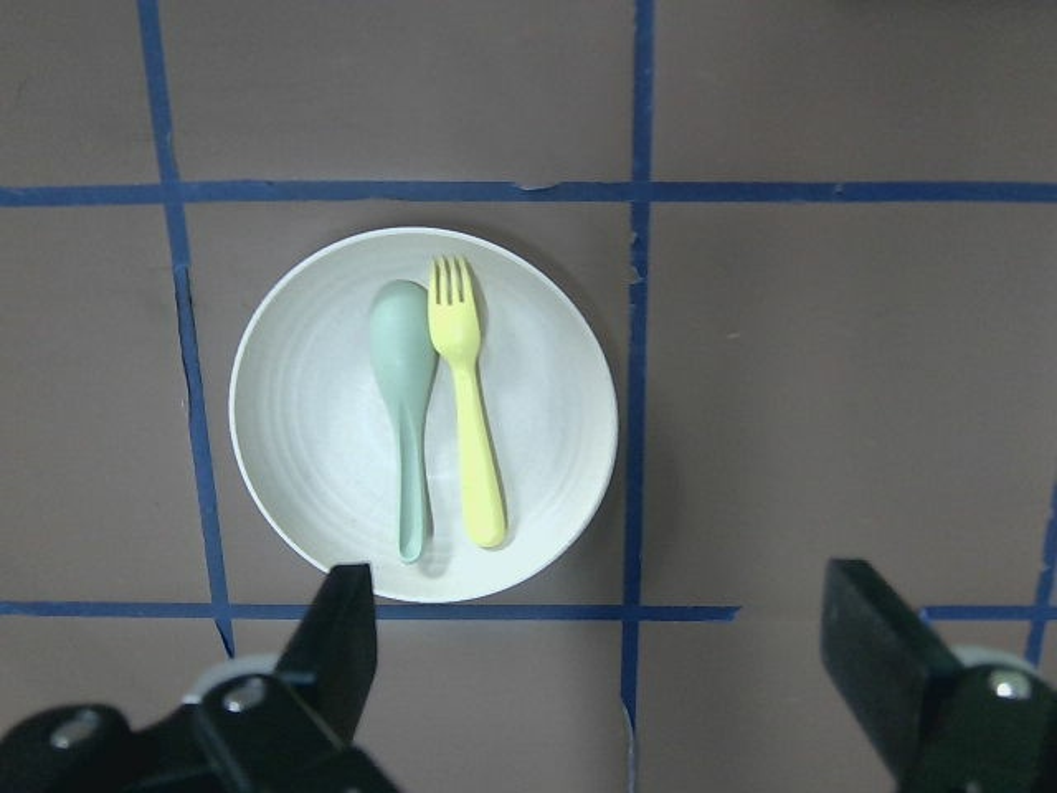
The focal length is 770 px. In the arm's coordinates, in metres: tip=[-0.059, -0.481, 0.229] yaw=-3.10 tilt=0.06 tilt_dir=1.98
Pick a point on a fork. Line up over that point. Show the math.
Fork: pixel (453, 306)
Where the gripper would land: (564, 344)
Offset right in the picture ≈ -0.055 m
Offset up in the picture ≈ 0.022 m
Picture right, in the arm's axes = (cos(yaw), sin(yaw)) = (cos(-3.10), sin(-3.10)) = (-0.999, -0.042)
Picture up, in the arm's axes = (-sin(yaw), cos(yaw)) = (0.042, -0.999)
Move = offset right × picture right + offset up × picture up = -0.055 × (-0.999, -0.042) + 0.022 × (0.042, -0.999) = (0.056, -0.020) m
Target = tip + move = (-0.059, -0.481) + (0.056, -0.020) = (-0.003, -0.501) m
Distance to move = √(0.056² + (-0.020)²) = 0.059 m
Lined up to begin with (within 0.02 m)? 0.059 ≥ 0.02, so no
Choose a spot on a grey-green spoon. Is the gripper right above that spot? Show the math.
Grey-green spoon: pixel (402, 347)
Where the gripper would land: (564, 344)
Offset right in the picture ≈ -0.082 m
Offset up in the picture ≈ 0.002 m
Picture right, in the arm's axes = (cos(yaw), sin(yaw)) = (cos(-3.10), sin(-3.10)) = (-0.999, -0.042)
Picture up, in the arm's axes = (-sin(yaw), cos(yaw)) = (0.042, -0.999)
Move = offset right × picture right + offset up × picture up = -0.082 × (-0.999, -0.042) + 0.002 × (0.042, -0.999) = (0.082, 0.001) m
Target = tip + move = (-0.059, -0.481) + (0.082, 0.001) = (0.023, -0.480) m
Distance to move = √(0.082² + 0.001²) = 0.082 m
Lined up (within 0.02 m)? 0.082 ≥ 0.02, so no
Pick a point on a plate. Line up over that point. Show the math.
Plate: pixel (314, 441)
Where the gripper would land: (564, 344)
Offset right in the picture ≈ -0.134 m
Offset up in the picture ≈ -0.050 m
Picture right, in the arm's axes = (cos(yaw), sin(yaw)) = (cos(-3.10), sin(-3.10)) = (-0.999, -0.042)
Picture up, in the arm's axes = (-sin(yaw), cos(yaw)) = (0.042, -0.999)
Move = offset right × picture right + offset up × picture up = -0.134 × (-0.999, -0.042) + (-0.050) × (0.042, -0.999) = (0.132, 0.056) m
Target = tip + move = (-0.059, -0.481) + (0.132, 0.056) = (0.073, -0.425) m
Distance to move = √(0.132² + 0.056²) = 0.143 m
Lined up to begin with (within 0.02 m)? 0.143 ≥ 0.02, so no
